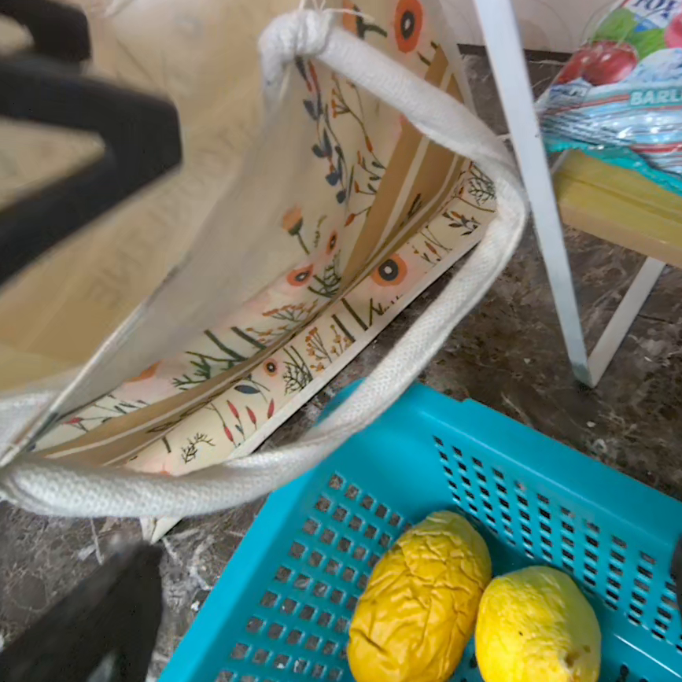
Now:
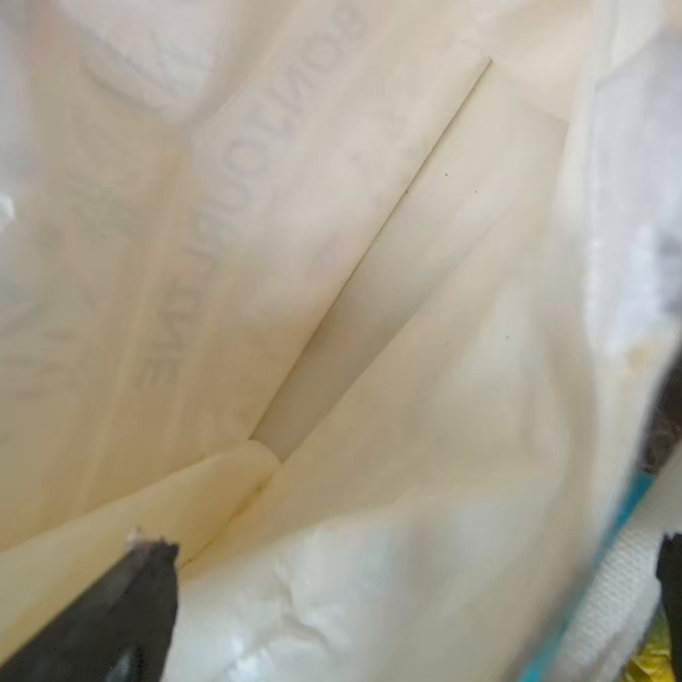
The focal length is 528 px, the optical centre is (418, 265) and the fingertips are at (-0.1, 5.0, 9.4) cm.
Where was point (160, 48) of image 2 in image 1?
[166, 67]
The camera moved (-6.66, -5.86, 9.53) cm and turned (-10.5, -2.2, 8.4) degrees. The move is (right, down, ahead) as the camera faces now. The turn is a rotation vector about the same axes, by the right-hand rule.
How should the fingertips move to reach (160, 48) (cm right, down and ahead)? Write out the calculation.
In image 1: (166, 67)
Lens distortion: small, but non-square pixels can throw off triangulation
Estimated depth ≈ 15.4 cm
Right of the camera ≈ -7.6 cm
Down from the camera ≈ -6.0 cm
Offset = (right, down, depth) − fingertips = (-7.6, -6.0, 15.4) − (-0.1, 5.0, 9.4) = (-7.5, -11.0, 6.0) cm
Is that point where the fingertips would close? no
